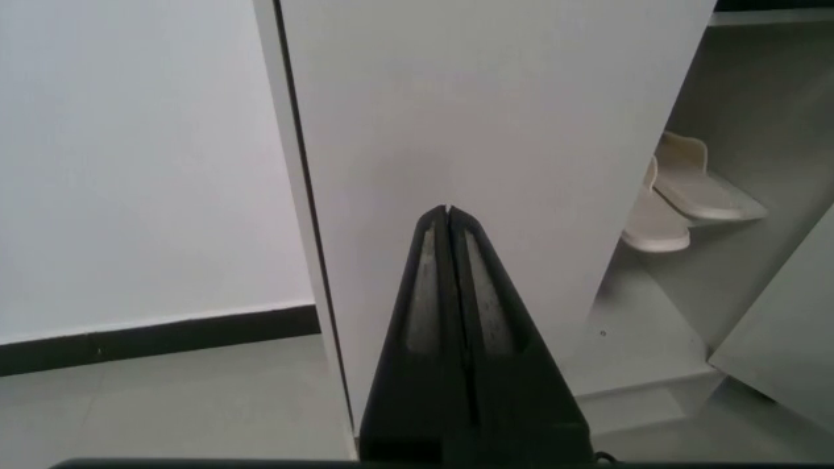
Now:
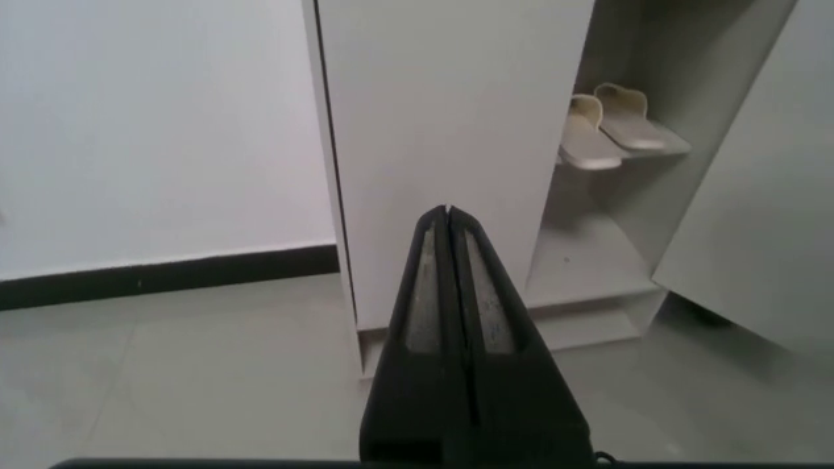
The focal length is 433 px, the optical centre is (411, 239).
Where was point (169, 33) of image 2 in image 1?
[114, 71]
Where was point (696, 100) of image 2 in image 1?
[779, 156]
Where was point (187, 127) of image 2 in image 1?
[145, 180]
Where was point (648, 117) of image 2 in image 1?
[709, 172]
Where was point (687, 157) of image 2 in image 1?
[762, 221]
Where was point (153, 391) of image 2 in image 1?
out of view
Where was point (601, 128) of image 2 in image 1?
[655, 188]
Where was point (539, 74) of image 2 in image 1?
[601, 149]
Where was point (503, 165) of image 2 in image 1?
[543, 258]
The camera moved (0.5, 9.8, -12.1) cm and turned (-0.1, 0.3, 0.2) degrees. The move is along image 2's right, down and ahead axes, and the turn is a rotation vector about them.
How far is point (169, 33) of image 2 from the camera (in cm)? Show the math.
In image 1: (114, 71)
Lens distortion: small
Without the rotation = (114, 71) rotated by (0.1, -0.3, -0.2) degrees = (110, 71)
Parallax in x = 110 - 169 = -59 px
Pixels from centre = 110 - 411 = -301 px
Depth = (focal length * move right - pixels from centre * move ahead) / parallax = (433 * 0.5 - (-301) * (-12.1)) / (-59) = (216.5 - 3642.1) / (-59) = -3425.6 / (-59) = 58.1 cm
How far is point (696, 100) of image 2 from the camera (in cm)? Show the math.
In image 1: (779, 156)
Lens distortion: small
Without the rotation = (779, 156) rotated by (0.1, -0.3, -0.2) degrees = (775, 154)
Parallax in x = 775 - 696 = 79 px
Pixels from centre = 775 - 411 = 364 px
Depth = (focal length * move right - pixels from centre * move ahead) / parallax = (433 * 0.5 - 364 * (-12.1)) / 79 = (216.5 - (-4404.4)) / 79 = 4620.9 / 79 = 58.5 cm
